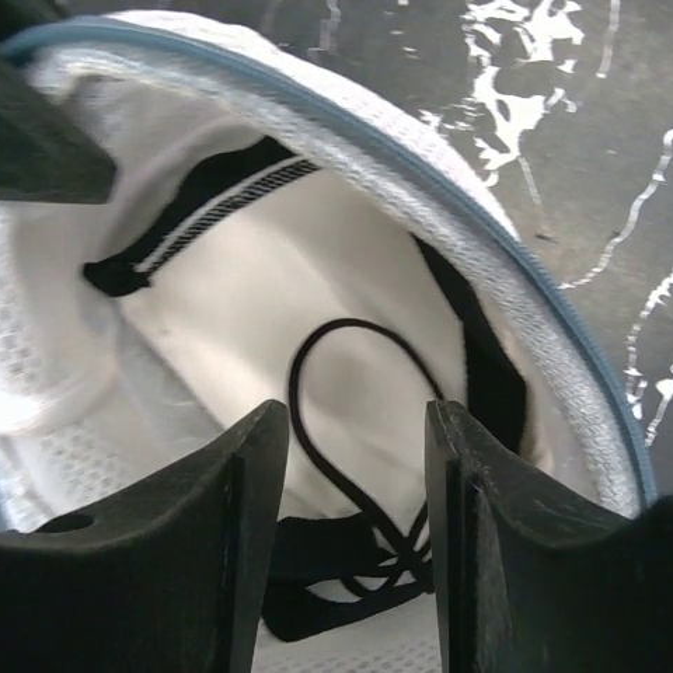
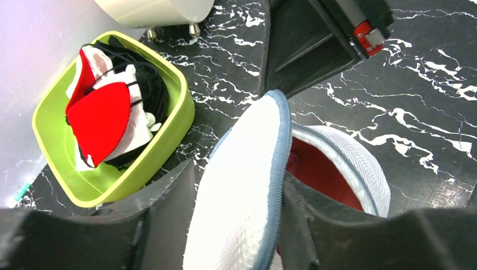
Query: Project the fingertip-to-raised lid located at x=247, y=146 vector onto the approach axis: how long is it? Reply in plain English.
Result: Along where the gripper points, the separation between its tips and the raised lid located at x=247, y=146 is 0.9 cm.
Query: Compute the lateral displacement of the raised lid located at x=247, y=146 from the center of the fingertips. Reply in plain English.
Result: To be in line with the raised lid located at x=247, y=146, the fingertips should slide 1.0 cm right.
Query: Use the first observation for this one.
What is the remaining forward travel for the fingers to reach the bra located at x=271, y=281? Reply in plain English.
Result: In the gripper's forward direction, the gap from the tips to the bra located at x=271, y=281 measures 6.3 cm.
